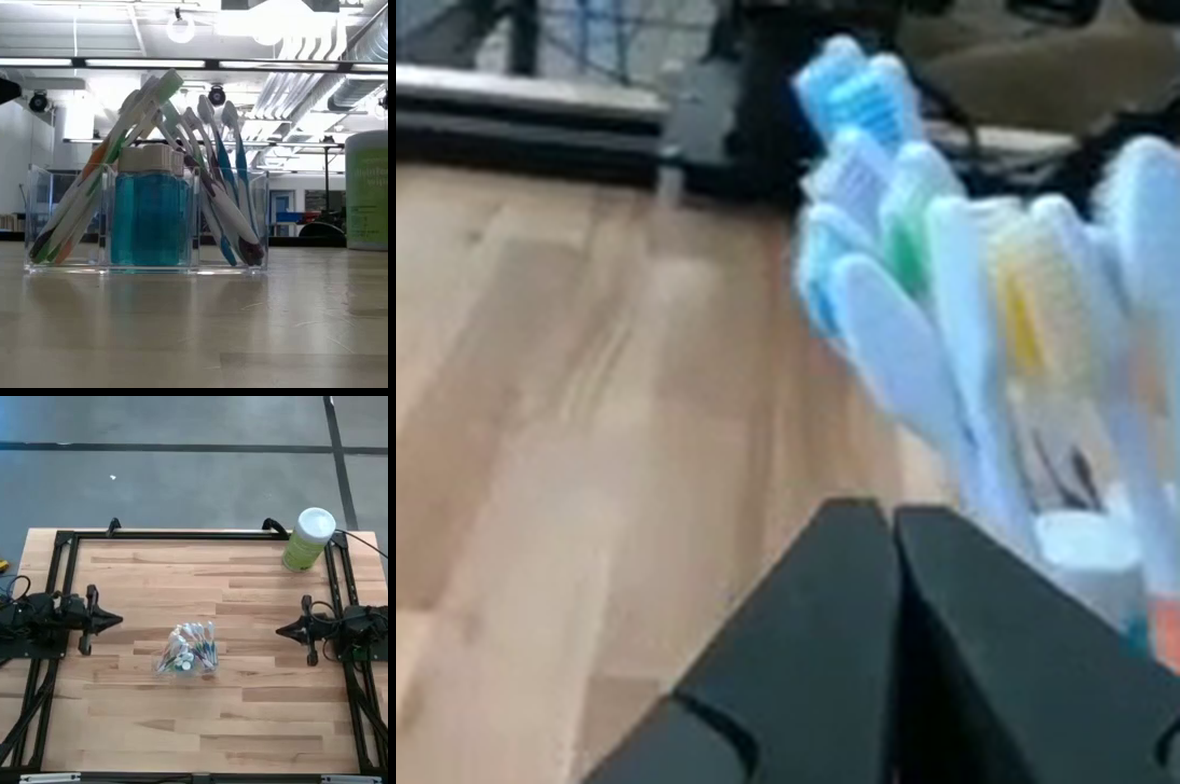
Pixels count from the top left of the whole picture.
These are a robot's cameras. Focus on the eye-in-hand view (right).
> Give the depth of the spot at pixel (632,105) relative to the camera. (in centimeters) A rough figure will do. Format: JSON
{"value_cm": 65}
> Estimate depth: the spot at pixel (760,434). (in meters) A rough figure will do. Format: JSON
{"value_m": 0.44}
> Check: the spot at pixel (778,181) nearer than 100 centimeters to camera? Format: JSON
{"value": true}
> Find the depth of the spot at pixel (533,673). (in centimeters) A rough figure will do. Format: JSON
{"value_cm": 34}
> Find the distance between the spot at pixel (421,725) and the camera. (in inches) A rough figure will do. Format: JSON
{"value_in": 13}
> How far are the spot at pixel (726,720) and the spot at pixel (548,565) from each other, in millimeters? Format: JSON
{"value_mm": 307}
